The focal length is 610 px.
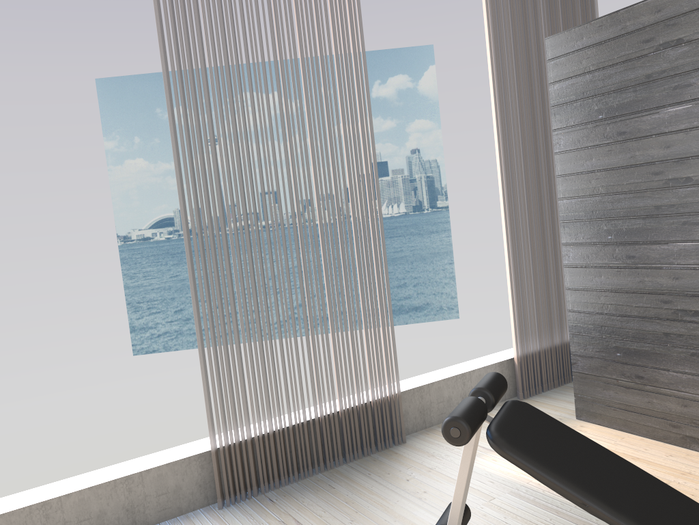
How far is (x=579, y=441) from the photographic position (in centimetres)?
174

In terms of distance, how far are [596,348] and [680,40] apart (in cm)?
158

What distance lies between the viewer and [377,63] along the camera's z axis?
3194cm

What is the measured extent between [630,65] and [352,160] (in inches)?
56.2

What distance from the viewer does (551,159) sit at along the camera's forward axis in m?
4.03

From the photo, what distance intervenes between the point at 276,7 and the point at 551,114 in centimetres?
158

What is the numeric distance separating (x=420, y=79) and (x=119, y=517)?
31.7m

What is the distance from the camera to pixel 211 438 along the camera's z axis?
281 centimetres

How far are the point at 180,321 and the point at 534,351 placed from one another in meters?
30.5

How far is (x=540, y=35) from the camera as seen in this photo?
3.96 metres

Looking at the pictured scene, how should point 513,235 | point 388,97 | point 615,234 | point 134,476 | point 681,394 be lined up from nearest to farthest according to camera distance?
point 134,476, point 681,394, point 615,234, point 513,235, point 388,97

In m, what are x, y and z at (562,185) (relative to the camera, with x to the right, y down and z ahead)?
(1.18, -0.42, 3.34)

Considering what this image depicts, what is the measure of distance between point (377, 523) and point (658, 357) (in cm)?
161

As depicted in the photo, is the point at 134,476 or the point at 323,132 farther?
the point at 323,132

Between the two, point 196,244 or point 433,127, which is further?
point 433,127

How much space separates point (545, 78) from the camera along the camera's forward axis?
399 cm

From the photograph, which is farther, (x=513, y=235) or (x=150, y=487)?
(x=513, y=235)

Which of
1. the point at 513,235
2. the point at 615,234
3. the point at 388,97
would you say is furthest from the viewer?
the point at 388,97

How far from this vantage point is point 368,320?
3269 millimetres

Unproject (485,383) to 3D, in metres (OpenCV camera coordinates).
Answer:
(0.41, 0.37, 1.83)

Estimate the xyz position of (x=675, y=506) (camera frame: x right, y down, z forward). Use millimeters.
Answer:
(864, 645, 1604)

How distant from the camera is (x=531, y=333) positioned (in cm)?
394

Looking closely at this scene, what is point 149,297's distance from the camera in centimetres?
3241
